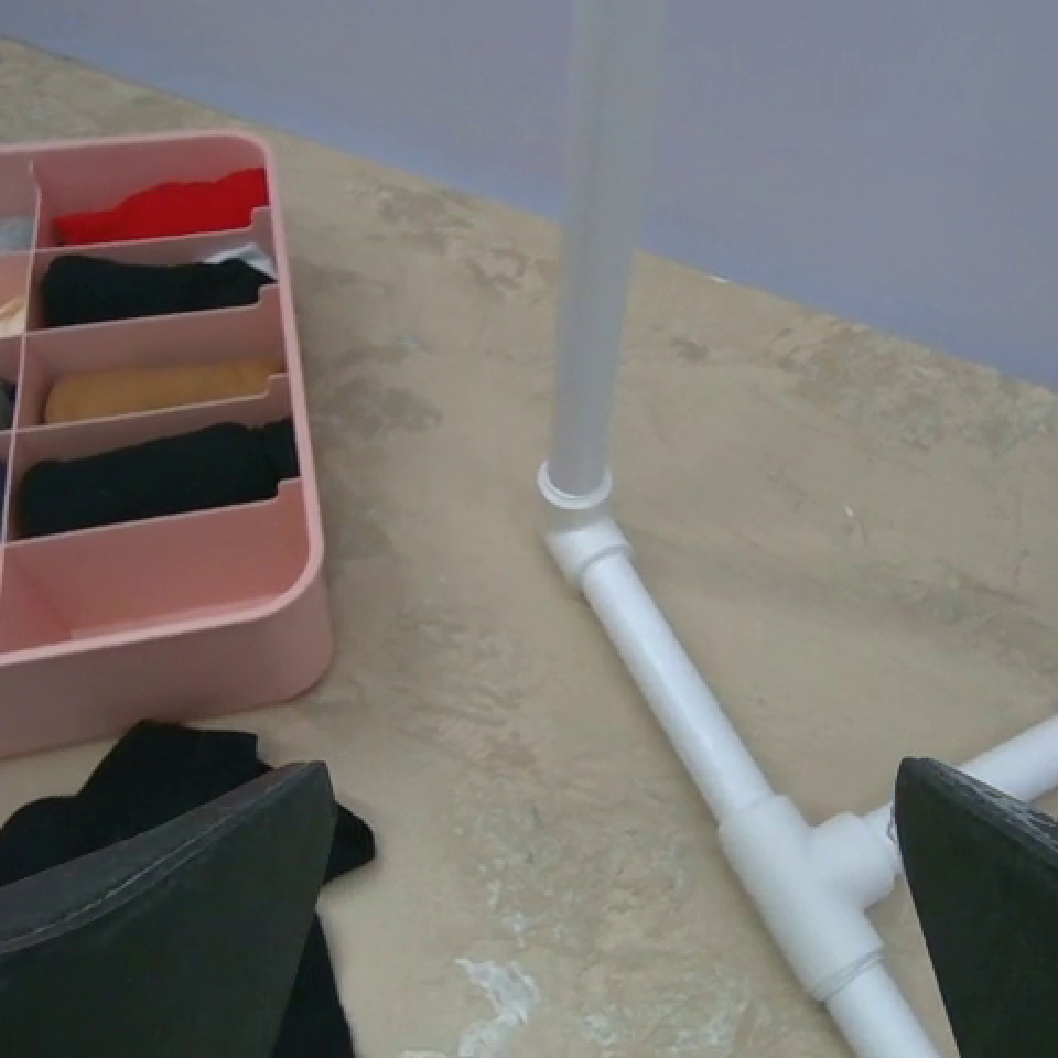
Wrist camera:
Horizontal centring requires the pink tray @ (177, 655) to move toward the right.
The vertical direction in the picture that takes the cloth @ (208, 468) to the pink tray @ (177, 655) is down.
